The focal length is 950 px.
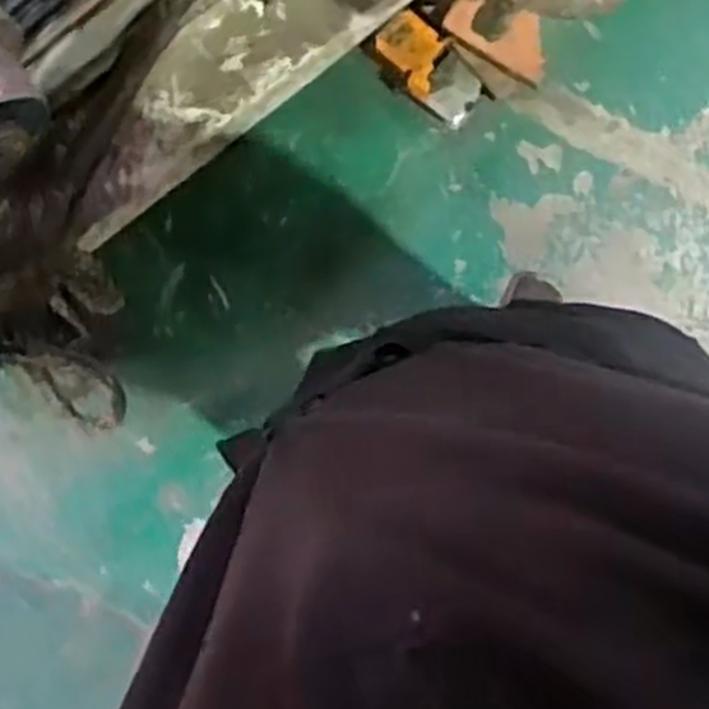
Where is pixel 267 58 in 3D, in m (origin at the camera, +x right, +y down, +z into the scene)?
(-0.124, -0.419, 1.338)

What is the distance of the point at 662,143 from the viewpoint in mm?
1509

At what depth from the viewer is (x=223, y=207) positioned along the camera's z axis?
5.076ft

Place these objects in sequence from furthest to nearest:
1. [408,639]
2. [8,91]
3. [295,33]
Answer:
[295,33]
[8,91]
[408,639]

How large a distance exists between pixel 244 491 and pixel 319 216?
112.3 cm

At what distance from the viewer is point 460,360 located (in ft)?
1.56

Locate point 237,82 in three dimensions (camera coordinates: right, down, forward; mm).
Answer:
(-165, -385, 1337)

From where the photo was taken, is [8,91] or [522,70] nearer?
[8,91]

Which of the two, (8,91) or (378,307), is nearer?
(8,91)

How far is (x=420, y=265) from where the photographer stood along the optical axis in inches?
60.51

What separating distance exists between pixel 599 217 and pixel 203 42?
667mm

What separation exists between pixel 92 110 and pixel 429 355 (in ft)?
2.89

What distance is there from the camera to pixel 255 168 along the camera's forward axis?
1.53 m

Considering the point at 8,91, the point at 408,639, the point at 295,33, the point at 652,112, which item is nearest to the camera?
the point at 408,639

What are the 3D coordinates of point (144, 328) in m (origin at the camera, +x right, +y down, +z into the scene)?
(-0.342, -0.043, 1.552)

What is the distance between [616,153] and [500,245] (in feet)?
0.77

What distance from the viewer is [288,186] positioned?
60.38 inches

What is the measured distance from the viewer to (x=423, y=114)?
1521 mm

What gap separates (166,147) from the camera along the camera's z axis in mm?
1356

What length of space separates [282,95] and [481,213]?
369 millimetres

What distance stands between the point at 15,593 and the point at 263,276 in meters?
0.69

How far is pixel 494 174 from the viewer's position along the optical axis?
4.993ft

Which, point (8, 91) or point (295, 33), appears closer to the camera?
point (8, 91)
